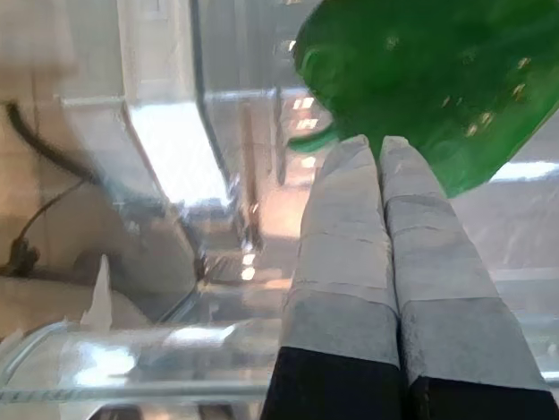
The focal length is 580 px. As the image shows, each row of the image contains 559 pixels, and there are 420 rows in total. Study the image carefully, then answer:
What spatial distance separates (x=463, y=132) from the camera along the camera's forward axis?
6.98 inches

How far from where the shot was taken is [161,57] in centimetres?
19.1

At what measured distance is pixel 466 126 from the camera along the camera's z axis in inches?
6.97

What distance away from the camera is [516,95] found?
174 mm

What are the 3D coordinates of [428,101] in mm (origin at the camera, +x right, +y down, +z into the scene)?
(48, -35, 181)

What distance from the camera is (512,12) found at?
6.87 inches

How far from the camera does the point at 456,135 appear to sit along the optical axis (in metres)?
0.178

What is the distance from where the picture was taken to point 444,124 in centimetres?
17.9

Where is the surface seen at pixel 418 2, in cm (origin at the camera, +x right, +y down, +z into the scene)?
(4.4, -6.6, 18.0)

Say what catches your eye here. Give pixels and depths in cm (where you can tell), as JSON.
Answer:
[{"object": "clear fridge drawer", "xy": [252, 373]}, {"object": "green bell pepper", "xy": [445, 57], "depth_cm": 17.8}]

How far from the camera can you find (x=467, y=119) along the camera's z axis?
0.581ft
